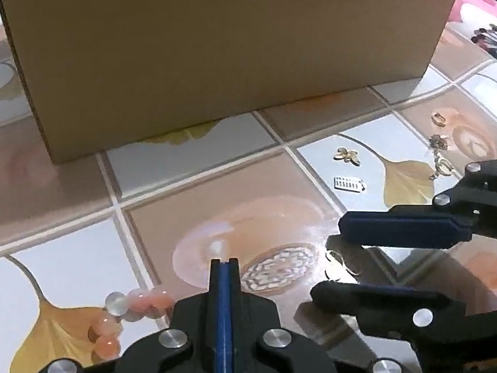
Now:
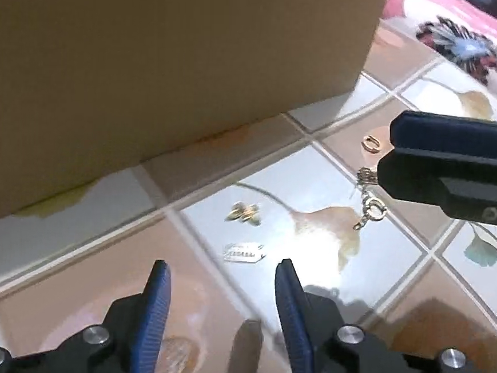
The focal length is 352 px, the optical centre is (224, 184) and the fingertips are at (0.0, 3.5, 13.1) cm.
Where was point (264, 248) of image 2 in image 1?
[364, 182]
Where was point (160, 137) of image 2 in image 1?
[268, 93]
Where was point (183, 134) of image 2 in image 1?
[288, 93]
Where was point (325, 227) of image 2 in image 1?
[409, 174]
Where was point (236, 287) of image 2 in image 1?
[345, 209]
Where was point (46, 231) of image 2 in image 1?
[177, 155]
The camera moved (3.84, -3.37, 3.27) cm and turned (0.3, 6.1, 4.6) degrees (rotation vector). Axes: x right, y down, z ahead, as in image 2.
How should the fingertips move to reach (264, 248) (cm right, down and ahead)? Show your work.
In image 1: (364, 182)
Lens distortion: small
With the camera's turn undone = (364, 182) rotated by (-0.3, -6.1, -4.6) degrees = (322, 175)
Parallax in y = 175 - 248 = -73 px
Pixels from centre = 175 - 184 = -9 px
Depth = (focal length · move down - pixels from centre · move ahead) / parallax = (352 · (-3.37) - (-9) · 3.27) / (-73) = (-1186.24 - (-29.43)) / (-73) = -1156.81 / (-73) = 15.8 cm
Right of the camera = (x - centre x) · depth / focal length = (264 - 224) · 15.8 / 352 = 1.8 cm
Down from the camera = (y - centre y) · depth / focal length = (248 - 184) · 15.8 / 352 = 2.9 cm
From the fingertips = (right, down, depth) - fingertips = (1.8, 2.9, 15.8) - (0.0, 3.5, 13.1) = (1.8, -0.6, 2.7) cm
Between the fingers? no
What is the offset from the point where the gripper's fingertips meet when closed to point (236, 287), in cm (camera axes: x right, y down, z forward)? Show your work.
In image 1: (345, 209)
Lens distortion: small
With the camera's turn undone = (345, 209) rotated by (-0.3, -6.1, -4.6) degrees = (306, 202)
Parallax in y = 202 - 287 = -85 px
Pixels from centre = 202 - 184 = 18 px
Depth = (focal length · move down - pixels from centre · move ahead) / parallax = (352 · (-3.37) - 18 · 3.27) / (-85) = (-1186.24 - 58.86) / (-85) = -1245.1 / (-85) = 14.6 cm
Right of the camera ≈ 0.5 cm
Down from the camera ≈ 4.5 cm
From the fingertips = (right, down, depth) - fingertips = (0.5, 4.5, 14.6) - (0.0, 3.5, 13.1) = (0.5, 1.0, 1.5) cm
Between the fingers? maybe
